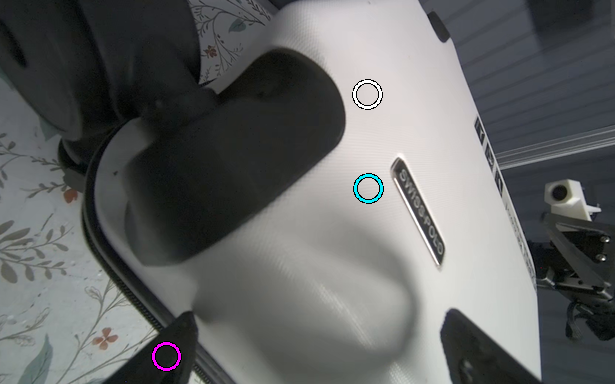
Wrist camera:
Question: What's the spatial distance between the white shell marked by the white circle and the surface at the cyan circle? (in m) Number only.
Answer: 0.044

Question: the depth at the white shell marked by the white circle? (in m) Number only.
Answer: 0.115

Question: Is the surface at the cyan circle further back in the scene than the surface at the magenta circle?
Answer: yes

